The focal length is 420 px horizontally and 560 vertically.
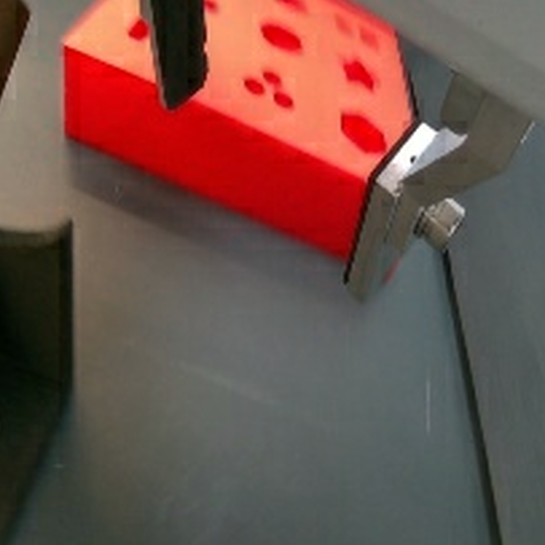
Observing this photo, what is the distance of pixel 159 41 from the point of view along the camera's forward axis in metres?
0.137

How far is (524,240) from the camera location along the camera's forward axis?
0.956 ft

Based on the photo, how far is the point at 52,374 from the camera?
0.172 m

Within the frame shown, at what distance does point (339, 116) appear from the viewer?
0.286 meters

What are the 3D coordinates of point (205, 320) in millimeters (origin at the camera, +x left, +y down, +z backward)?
(37, 19, -226)

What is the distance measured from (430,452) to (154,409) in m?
0.146

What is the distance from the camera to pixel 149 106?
0.800 feet

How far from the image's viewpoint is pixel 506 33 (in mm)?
63

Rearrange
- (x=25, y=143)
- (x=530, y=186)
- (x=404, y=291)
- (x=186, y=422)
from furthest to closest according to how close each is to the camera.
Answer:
(x=530, y=186)
(x=404, y=291)
(x=25, y=143)
(x=186, y=422)

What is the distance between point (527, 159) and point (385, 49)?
139 mm

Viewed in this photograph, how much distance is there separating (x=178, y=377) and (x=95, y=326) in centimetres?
4.6

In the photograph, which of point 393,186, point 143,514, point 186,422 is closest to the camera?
point 393,186

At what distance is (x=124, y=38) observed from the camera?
0.250 metres

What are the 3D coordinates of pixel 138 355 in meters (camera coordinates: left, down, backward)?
(0.066, 0.030, -0.202)

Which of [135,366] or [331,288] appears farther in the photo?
[331,288]

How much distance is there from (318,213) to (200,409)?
0.123 metres

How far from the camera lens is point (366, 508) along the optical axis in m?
0.202

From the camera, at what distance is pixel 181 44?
0.142 metres

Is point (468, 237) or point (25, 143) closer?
point (25, 143)

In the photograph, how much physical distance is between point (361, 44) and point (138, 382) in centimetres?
29.6

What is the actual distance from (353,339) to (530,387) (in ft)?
0.313

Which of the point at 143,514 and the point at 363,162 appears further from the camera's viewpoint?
the point at 363,162

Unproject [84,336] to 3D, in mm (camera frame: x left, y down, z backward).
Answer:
(91, 23, -197)
